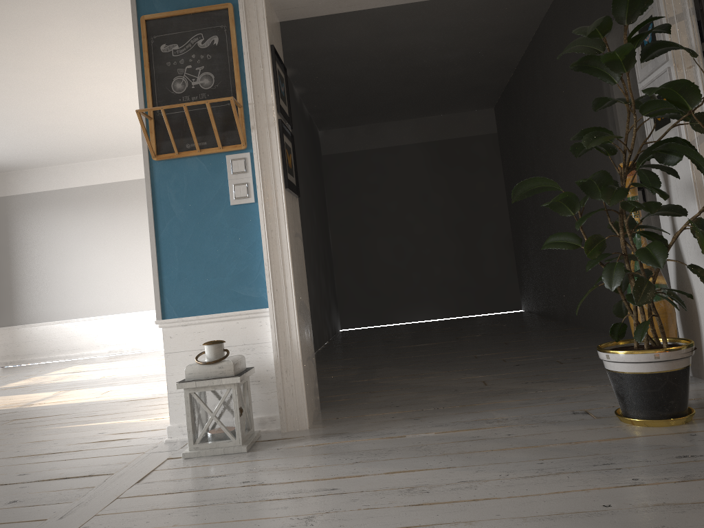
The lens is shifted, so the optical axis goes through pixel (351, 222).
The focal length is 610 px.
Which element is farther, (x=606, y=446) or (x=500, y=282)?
(x=500, y=282)

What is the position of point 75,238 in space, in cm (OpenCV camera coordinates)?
(-427, 25, 938)

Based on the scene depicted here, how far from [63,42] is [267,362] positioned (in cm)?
380

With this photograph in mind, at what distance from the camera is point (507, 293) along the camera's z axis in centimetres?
879

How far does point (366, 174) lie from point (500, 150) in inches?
78.5

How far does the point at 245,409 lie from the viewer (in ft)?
9.10

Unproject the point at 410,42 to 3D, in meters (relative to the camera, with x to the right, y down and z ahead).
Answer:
(0.58, -1.81, 6.12)

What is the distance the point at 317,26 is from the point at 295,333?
3.44m

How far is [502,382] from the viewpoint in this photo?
353 cm

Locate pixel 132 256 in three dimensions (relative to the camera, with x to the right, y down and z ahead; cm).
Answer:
(-335, 51, 929)

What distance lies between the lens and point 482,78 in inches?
298

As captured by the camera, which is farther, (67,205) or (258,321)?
(67,205)

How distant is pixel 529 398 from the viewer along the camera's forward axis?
3037 mm

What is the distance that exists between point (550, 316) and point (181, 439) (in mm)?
5179

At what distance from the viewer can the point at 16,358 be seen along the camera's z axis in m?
9.29

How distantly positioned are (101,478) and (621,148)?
3.92m

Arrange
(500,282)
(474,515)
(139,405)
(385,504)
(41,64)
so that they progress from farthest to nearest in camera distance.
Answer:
(500,282)
(41,64)
(139,405)
(385,504)
(474,515)

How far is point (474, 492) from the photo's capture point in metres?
1.85

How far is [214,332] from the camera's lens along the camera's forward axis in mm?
3021

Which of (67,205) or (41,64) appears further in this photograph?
(67,205)

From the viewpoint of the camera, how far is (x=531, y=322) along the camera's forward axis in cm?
687

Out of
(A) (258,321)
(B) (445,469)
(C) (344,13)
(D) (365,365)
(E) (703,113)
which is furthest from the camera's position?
(C) (344,13)

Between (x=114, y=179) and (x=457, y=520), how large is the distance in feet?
29.0
